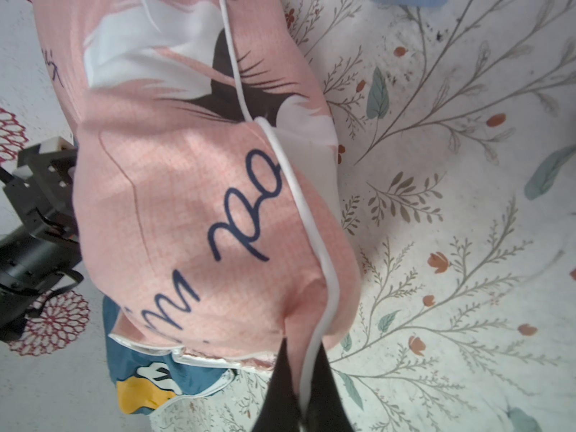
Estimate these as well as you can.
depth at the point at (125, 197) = 10.4 centimetres.
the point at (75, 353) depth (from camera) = 72.7 centimetres.
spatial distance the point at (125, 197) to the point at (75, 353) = 90.0 centimetres.
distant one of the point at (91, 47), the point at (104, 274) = The point at (91, 47).
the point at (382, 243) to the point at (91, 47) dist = 22.0 centimetres.
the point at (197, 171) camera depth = 9.7 centimetres.
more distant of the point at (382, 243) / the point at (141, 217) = The point at (382, 243).
